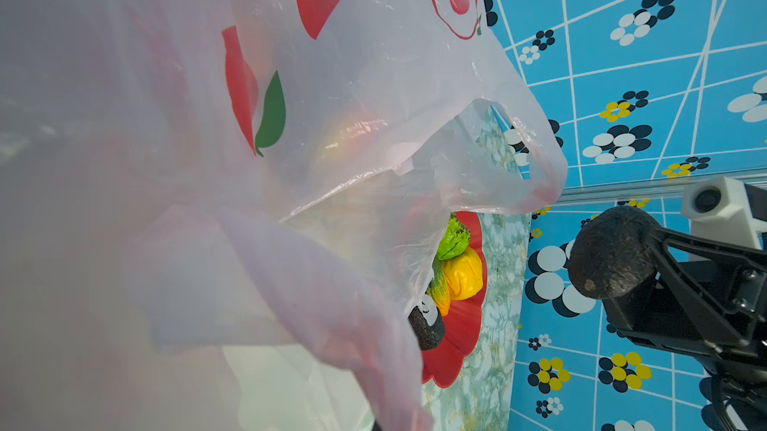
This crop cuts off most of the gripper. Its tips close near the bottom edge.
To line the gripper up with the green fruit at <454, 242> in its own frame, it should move 3.2 inches right and 3.7 inches down.
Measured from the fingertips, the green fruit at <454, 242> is 12.1 inches away.
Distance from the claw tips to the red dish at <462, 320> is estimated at 15.3 inches.
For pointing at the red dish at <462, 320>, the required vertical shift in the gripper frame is down.
